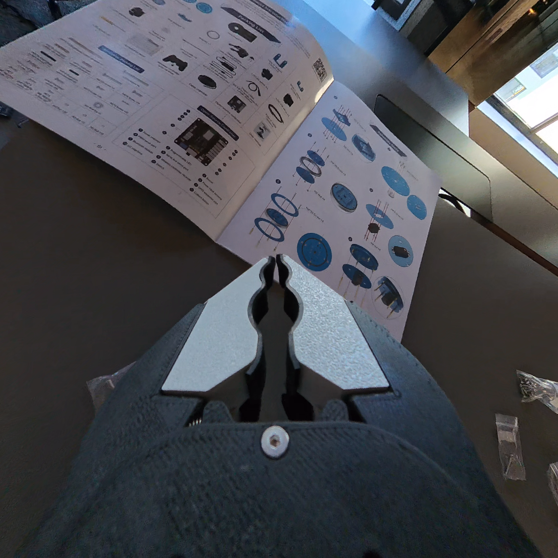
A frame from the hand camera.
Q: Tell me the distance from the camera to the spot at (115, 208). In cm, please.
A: 17.2
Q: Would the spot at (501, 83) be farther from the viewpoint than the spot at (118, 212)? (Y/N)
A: Y.
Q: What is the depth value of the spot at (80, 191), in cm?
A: 16.6
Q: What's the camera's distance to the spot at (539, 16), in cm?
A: 170.7
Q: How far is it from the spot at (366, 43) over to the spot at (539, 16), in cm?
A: 173.3
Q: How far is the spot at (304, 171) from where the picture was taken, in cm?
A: 24.8
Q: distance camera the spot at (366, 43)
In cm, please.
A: 116.0
